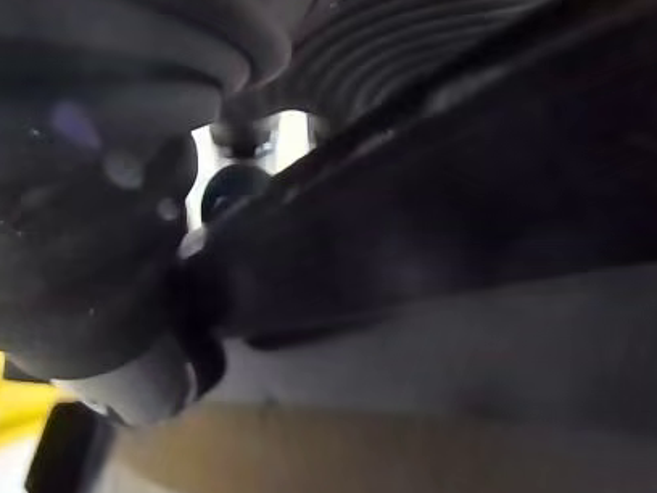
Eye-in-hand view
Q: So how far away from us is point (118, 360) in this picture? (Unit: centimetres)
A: 6.6
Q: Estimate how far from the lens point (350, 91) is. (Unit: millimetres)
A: 76
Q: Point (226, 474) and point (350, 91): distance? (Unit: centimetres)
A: 7.6
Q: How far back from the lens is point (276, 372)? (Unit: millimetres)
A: 82
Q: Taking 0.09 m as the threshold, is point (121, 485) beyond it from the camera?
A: yes
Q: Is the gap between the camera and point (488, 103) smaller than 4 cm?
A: no
